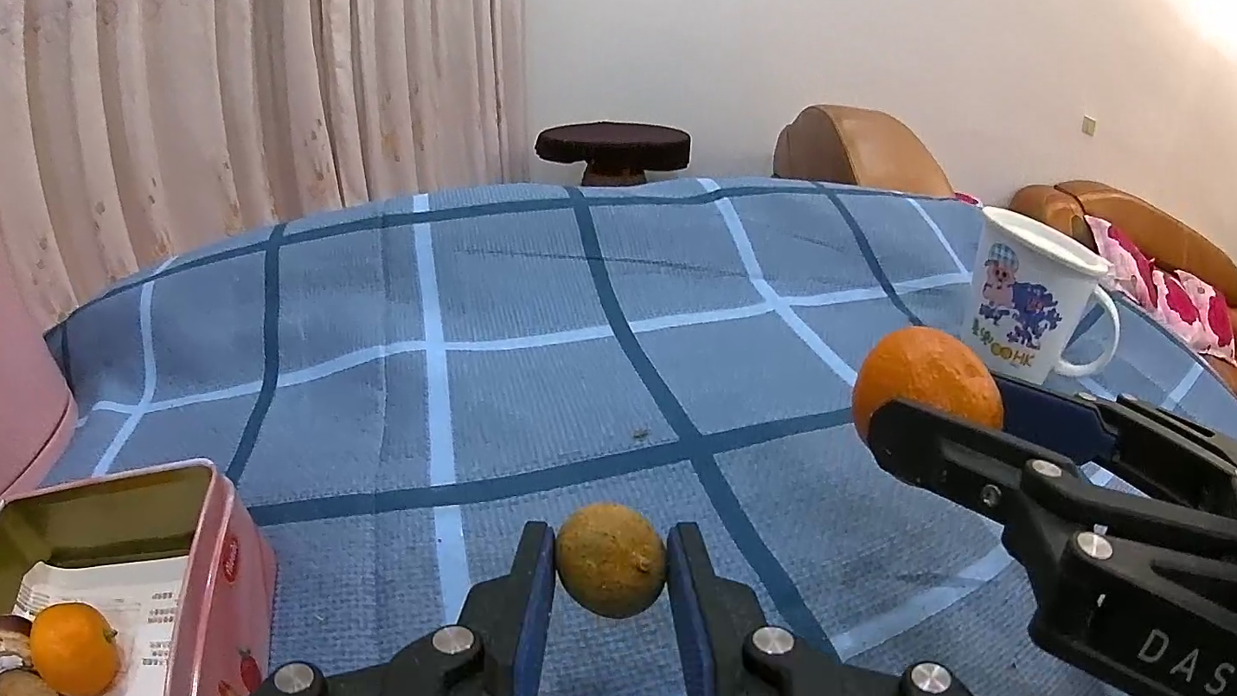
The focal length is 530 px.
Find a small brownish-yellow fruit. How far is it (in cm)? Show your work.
Pixel: (612, 561)
Edges: (611, 503), (611, 619)
Span in the image = 619 − 503 = 116 px
Real span ≈ 2.6 cm
Depth = focal length × real span / span in the image = 530 × 2.6 / 116 = 11.9 cm
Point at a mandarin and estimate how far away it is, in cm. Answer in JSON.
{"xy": [926, 369], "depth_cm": 11.8}
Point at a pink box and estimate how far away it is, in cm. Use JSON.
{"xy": [208, 621], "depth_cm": 10.8}
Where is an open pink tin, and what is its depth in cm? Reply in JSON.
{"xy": [233, 585], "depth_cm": 12.9}
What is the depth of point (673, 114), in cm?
219.5
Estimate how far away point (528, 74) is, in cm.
213.9
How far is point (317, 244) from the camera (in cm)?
29.4
